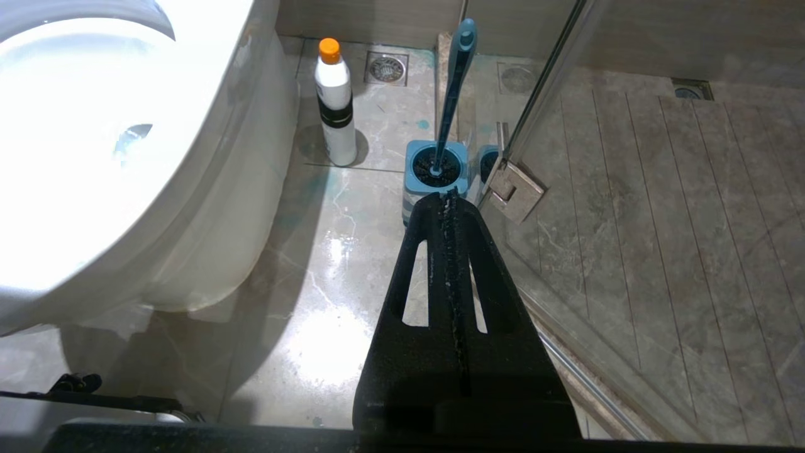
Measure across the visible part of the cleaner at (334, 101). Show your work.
Actual span ≈ 5.8 cm
Edges: (318, 104), (352, 99)
Span in the image = √((352 − 318)² + (104 − 99)²) = 34 px
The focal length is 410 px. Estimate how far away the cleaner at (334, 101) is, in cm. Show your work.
Distance from the camera = focal length × actual span / span in the image = 410 × 5.8 / 34 = 69.9 cm
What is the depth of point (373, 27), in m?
0.95
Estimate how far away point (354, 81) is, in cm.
94.1
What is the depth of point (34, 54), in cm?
50.8
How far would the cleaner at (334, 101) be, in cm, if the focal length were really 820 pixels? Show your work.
Distance from the camera = focal length × actual span / span in the image = 820 × 5.8 / 34 = 139.9 cm
